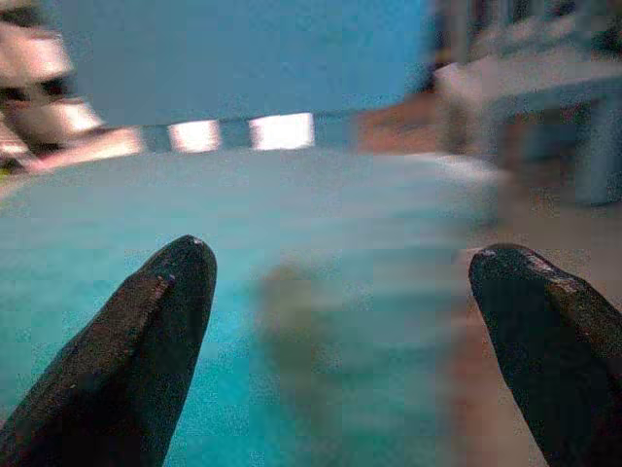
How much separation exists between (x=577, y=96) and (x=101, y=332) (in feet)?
3.310

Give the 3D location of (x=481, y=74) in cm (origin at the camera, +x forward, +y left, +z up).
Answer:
(92.1, -39.7, 36.8)

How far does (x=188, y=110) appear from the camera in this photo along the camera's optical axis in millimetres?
354

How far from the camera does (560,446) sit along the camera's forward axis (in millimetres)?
72

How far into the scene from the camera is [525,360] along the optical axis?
0.082 meters

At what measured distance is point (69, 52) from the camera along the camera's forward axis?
0.365 m

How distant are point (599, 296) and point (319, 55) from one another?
10.69 inches

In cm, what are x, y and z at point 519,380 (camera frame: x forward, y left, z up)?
(8.5, -4.5, -3.2)

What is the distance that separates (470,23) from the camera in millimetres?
931

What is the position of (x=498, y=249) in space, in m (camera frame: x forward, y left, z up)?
(0.097, -0.046, -0.004)

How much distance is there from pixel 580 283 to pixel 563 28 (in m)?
1.235

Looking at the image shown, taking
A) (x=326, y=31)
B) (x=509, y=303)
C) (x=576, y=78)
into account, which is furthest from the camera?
(x=576, y=78)

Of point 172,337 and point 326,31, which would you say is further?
point 326,31

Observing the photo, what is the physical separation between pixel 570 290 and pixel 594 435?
0.024 meters

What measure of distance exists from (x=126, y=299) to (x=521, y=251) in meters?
0.085

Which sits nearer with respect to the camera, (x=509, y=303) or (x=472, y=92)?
(x=509, y=303)

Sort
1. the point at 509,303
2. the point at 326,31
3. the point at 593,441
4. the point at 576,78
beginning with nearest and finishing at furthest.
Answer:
the point at 593,441 → the point at 509,303 → the point at 326,31 → the point at 576,78

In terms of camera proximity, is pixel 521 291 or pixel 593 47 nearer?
pixel 521 291

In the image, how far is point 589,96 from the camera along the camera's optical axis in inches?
32.51

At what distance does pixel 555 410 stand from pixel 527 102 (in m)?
0.906

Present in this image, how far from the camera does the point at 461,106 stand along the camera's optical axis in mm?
875

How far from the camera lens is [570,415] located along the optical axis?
0.070 metres

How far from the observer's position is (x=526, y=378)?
0.083 m
